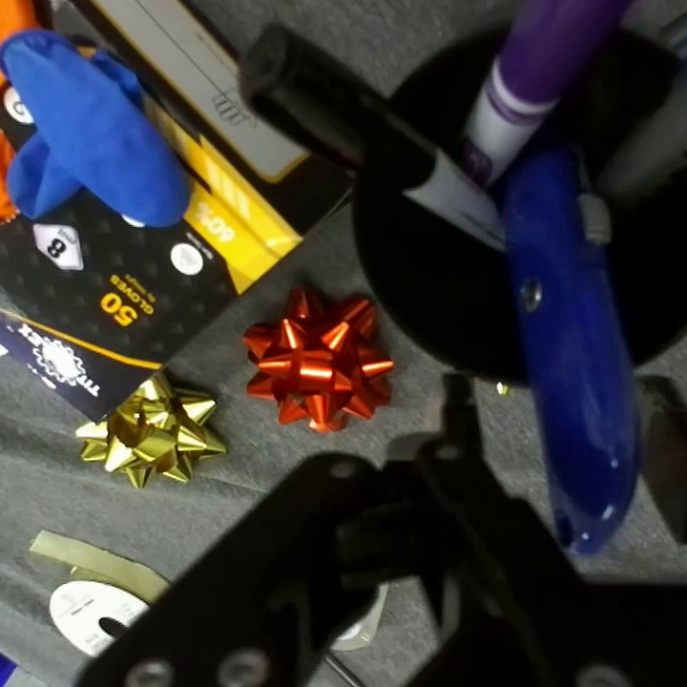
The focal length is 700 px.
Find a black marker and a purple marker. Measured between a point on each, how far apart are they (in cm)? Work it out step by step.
Black marker: pixel (309, 96), depth ≈ 10.9 cm
Purple marker: pixel (560, 30), depth ≈ 10.6 cm
Offset in the image plane ≈ 3.9 cm
Depth offset = 10.9 - 10.6 = 0.3 cm
Total distance = √(offset in the image plane² + depth offset²) = √(3.9² + 0.3²) = 3.9 cm
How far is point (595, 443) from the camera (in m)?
0.132
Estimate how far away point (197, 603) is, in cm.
8.8
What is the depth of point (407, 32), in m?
0.233
